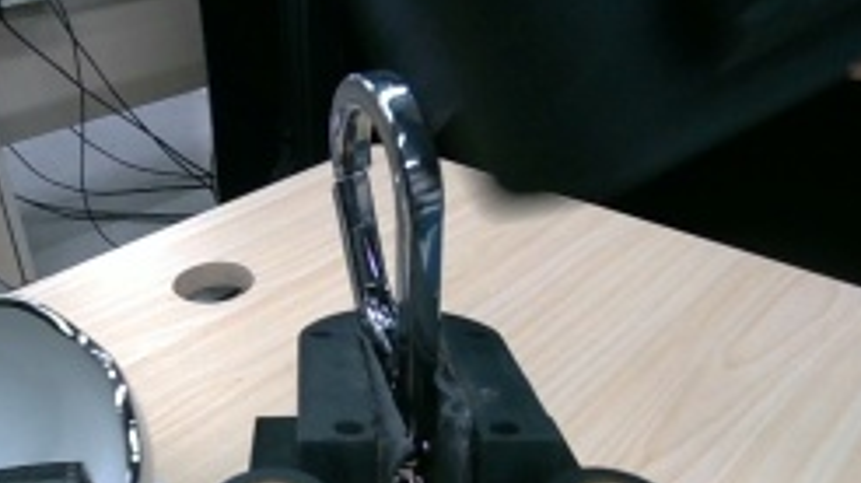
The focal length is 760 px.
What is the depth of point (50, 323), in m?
0.255
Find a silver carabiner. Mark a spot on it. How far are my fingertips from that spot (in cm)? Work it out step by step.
Where the fingertips would meet: pixel (397, 373), depth ≈ 11.4 cm
Silver carabiner: pixel (372, 99), depth ≈ 8.7 cm
Forward = object depth − fingertip depth = 8.7 − 11.4 = -2.7 cm
Right of the fingertips ≈ -0.5 cm
Down from the fingertips ≈ -3.3 cm
Distance = √(forward² + right² + down²) = √((-2.7)² + (-0.5)² + (-3.3)²) = 4.3 cm
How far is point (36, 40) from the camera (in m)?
1.565
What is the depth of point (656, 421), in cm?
35.6
